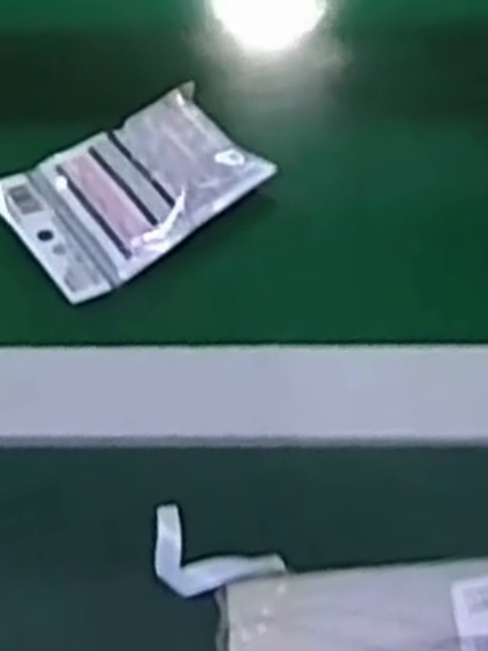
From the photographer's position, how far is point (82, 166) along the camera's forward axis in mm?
658

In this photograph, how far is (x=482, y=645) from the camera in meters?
0.49

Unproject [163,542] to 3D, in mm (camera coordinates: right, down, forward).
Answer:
(-36, 100, 548)

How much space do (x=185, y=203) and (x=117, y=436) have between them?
13.2cm

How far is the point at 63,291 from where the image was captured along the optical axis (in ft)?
2.01

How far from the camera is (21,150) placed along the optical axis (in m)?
0.70

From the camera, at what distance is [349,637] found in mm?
505

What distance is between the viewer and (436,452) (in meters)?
0.55

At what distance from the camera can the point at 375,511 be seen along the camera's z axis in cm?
56.2

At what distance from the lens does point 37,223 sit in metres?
0.64

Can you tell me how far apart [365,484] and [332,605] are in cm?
7.2

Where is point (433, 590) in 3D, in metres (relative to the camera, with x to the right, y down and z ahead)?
(0.084, 0.116, 0.508)

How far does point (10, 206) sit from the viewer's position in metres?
0.65

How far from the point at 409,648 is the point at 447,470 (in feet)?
0.29

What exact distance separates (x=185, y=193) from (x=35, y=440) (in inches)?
5.99

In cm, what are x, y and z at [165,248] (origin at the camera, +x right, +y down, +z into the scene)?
(-4.3, -4.2, 62.6)
